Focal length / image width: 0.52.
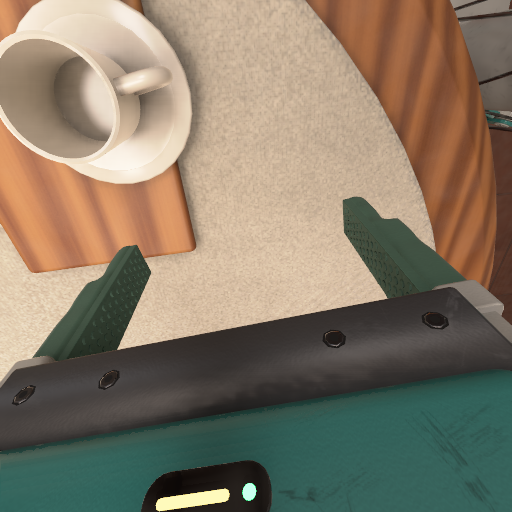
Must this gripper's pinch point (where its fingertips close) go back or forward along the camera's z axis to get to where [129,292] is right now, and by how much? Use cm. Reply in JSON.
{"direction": "back", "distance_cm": 1.8}

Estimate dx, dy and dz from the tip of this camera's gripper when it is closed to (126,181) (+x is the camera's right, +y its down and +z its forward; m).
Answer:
(-0.125, -0.067, 0.133)

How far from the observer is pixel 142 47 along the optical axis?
0.23 m

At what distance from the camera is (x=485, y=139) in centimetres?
35.8

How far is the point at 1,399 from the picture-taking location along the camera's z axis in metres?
0.06

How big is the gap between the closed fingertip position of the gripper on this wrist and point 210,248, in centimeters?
21.5

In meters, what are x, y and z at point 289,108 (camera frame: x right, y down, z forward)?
(0.035, -0.154, 0.291)

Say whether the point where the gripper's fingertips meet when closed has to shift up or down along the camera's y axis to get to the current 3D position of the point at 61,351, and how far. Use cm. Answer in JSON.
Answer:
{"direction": "down", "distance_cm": 4.1}

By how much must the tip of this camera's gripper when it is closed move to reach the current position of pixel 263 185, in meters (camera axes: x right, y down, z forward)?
(0.017, -0.073, 0.176)

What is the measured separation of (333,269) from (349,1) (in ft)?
0.97

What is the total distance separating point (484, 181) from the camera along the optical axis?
383mm

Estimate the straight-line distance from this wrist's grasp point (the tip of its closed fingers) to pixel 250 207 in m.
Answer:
0.19

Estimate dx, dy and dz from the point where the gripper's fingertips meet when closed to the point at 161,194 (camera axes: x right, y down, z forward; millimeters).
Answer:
(-95, -57, 151)

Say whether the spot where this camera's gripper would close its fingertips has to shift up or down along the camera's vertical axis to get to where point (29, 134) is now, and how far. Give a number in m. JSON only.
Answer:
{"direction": "up", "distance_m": 0.075}

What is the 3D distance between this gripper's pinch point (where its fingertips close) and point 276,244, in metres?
0.22

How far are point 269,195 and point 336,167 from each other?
0.09 meters

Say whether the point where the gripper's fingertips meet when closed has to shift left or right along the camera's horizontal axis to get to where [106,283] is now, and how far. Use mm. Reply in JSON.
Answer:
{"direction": "left", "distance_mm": 58}

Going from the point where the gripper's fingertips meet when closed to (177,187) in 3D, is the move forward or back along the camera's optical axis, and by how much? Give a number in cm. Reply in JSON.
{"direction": "forward", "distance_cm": 15.0}

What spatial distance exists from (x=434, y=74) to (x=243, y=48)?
21.1 cm

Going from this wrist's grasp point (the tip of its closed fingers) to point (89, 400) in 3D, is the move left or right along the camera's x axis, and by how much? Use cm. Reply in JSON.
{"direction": "left", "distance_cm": 2.7}
